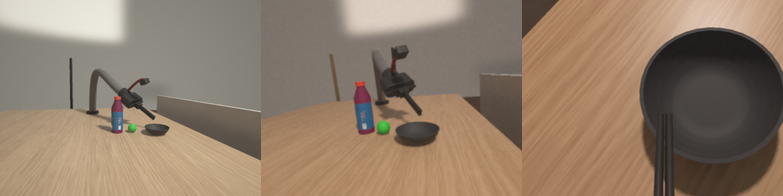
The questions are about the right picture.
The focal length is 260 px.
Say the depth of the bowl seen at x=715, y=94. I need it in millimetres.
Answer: Roughly 222 millimetres.
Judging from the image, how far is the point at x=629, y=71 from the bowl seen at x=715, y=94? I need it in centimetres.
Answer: Close to 8.2 centimetres.
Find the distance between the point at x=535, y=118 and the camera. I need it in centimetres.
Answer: Its depth is about 24.6 centimetres.
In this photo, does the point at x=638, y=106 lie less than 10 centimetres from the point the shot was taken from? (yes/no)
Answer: No.
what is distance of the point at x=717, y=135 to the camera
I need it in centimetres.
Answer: It's roughly 20.9 centimetres from the lens.
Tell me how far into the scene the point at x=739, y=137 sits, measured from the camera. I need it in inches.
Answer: The camera is 7.9 inches from the point at x=739, y=137.
